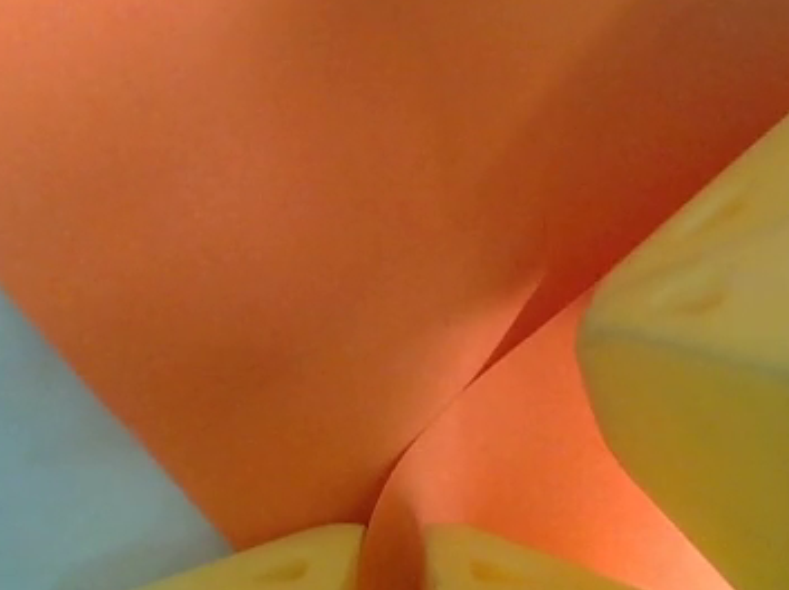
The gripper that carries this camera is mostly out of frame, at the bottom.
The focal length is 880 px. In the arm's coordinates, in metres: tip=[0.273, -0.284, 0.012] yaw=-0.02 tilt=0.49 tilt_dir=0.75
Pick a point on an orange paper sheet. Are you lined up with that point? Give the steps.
Orange paper sheet: at (296, 34)
Spot straight below the gripper: (391, 565)
Gap right in the image ≈ -0.011 m
Gap up in the image ≈ 0.055 m
Image right, in the arm's axes = (cos(yaw), sin(yaw)) = (cos(-0.02), sin(-0.02)) = (1.000, -0.020)
Image up, in the arm's axes = (-sin(yaw), cos(yaw)) = (0.020, 1.000)
Move = gap right × image right + gap up × image up = -0.011 × (1.000, -0.020) + 0.055 × (0.020, 1.000) = (-0.010, 0.055) m
New position = tip + move = (0.273, -0.284) + (-0.010, 0.055) = (0.263, -0.229) m
Distance to move = √((-0.010)² + 0.055²) = 0.056 m
Lined up (within 0.02 m)? 0.056 ≥ 0.02, so no
